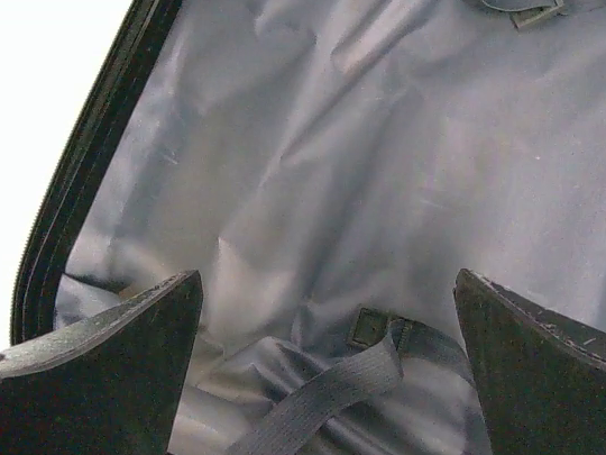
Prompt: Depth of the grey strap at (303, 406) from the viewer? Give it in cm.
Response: Approx. 21.8 centimetres

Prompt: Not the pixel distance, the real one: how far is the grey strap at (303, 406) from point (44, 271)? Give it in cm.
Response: Approx. 14.6 centimetres

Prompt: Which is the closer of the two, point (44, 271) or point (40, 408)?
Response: Point (40, 408)

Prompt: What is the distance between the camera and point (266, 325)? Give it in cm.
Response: Approx. 27.8 centimetres

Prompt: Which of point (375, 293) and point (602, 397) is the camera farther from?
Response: Point (375, 293)

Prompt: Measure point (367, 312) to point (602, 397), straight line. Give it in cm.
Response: Approx. 19.1 centimetres

